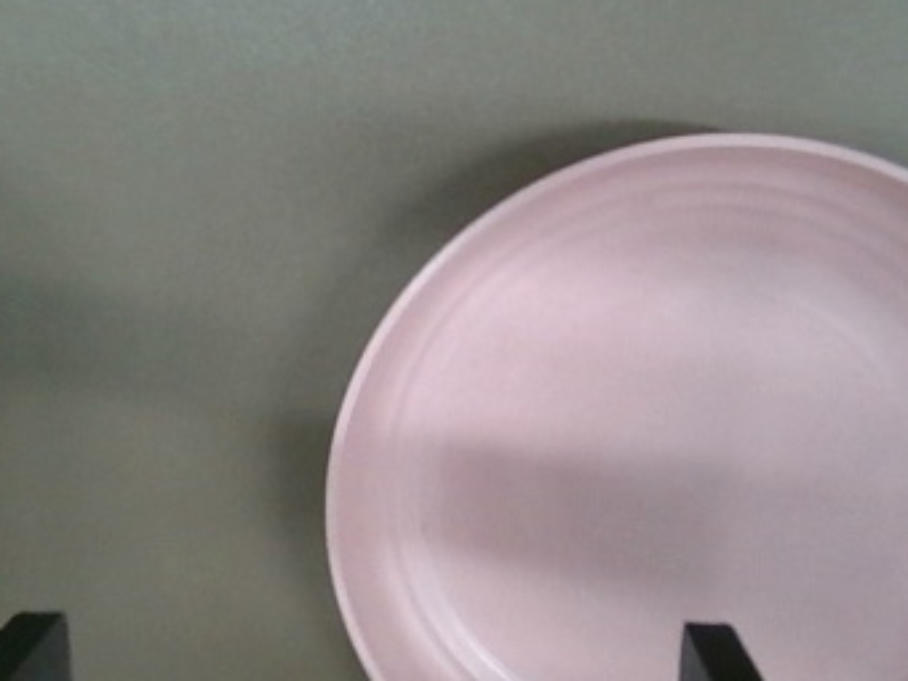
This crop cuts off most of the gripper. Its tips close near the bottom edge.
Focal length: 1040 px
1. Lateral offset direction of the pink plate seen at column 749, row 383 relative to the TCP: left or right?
right
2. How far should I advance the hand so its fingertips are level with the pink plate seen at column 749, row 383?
117 millimetres
